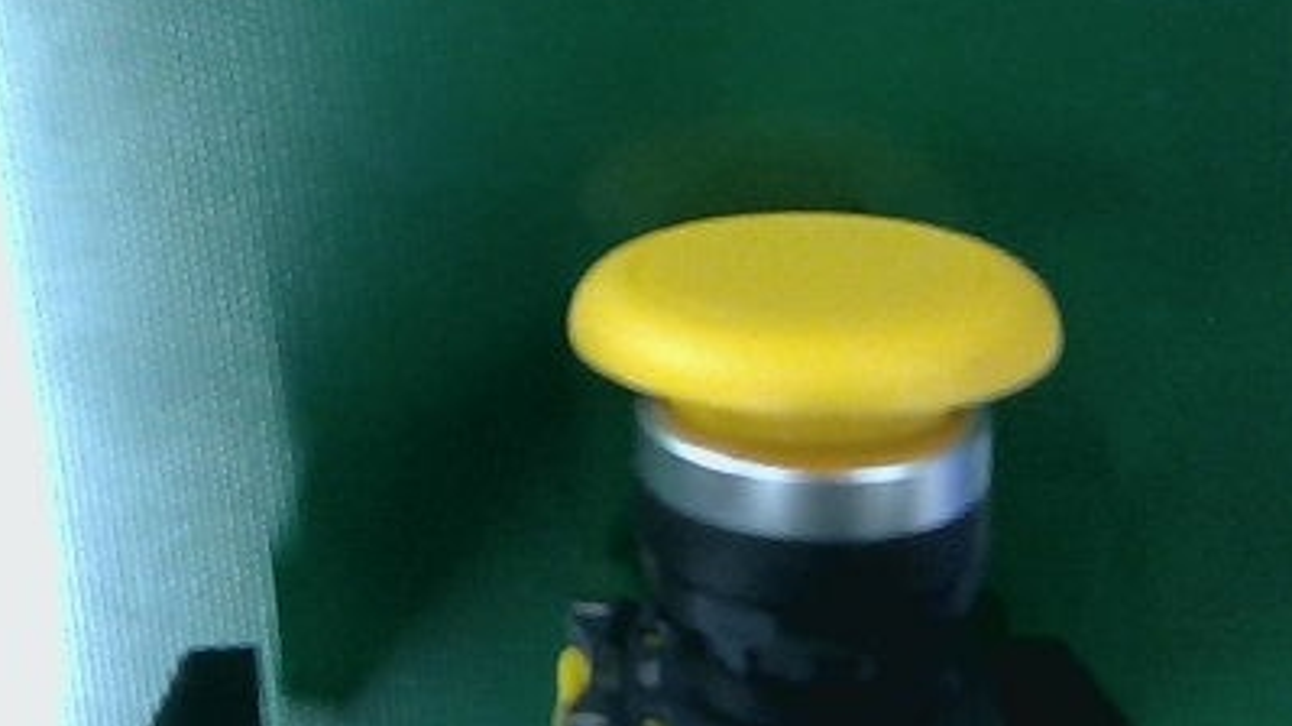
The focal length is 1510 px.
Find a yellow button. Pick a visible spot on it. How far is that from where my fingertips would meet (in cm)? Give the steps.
Where the fingertips would meet: at (616, 704), depth: about 16.0 cm
Yellow button: at (798, 338), depth: about 12.4 cm
Ahead = object depth - fingertip depth = 12.4 - 16.0 = -3.6 cm
Right of the fingertips: about 1.2 cm
Down from the fingertips: about -4.3 cm
Distance = sqrt(ahead^2 + right^2 + down^2) = sqrt((-3.6)^2 + 1.2^2 + (-4.3)^2) = 5.7 cm
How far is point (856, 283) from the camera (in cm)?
13.1
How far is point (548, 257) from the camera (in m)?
0.149
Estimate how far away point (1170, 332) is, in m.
0.145
